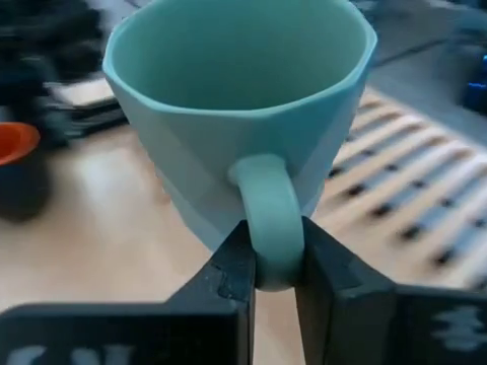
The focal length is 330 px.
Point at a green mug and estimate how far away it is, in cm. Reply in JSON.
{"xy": [236, 72], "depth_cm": 15.3}
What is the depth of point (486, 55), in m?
2.23
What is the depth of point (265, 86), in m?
0.15
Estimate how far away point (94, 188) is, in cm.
49.8
